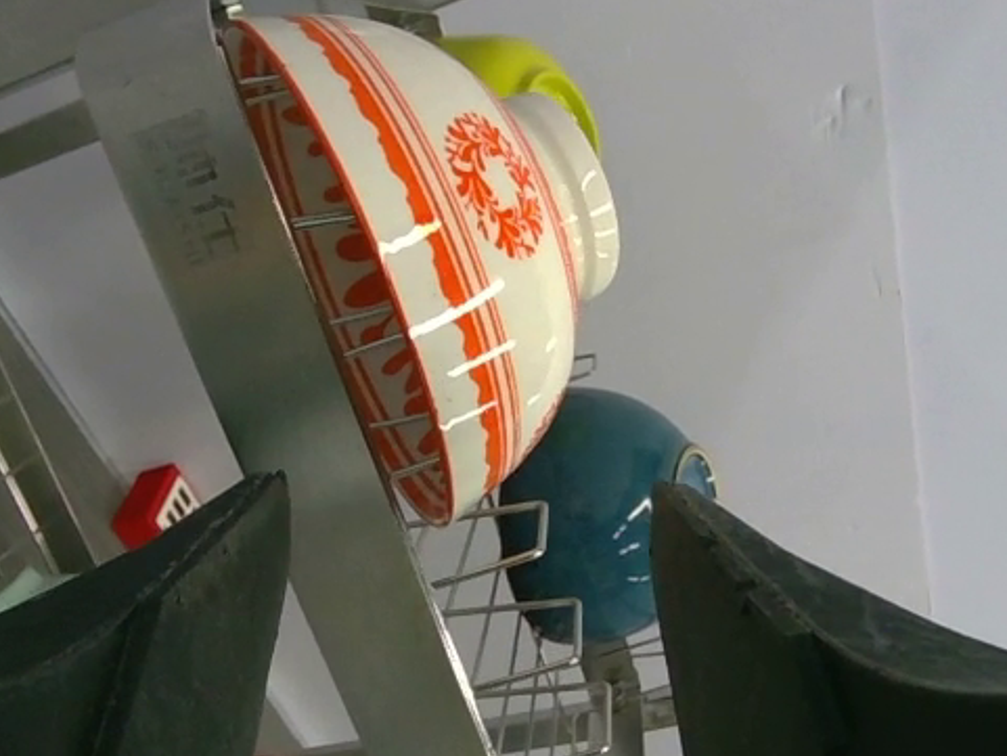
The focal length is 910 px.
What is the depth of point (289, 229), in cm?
17.4
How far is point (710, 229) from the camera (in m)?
0.580
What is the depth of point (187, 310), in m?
0.182
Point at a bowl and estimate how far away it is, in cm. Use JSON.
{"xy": [440, 191], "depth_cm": 14.8}
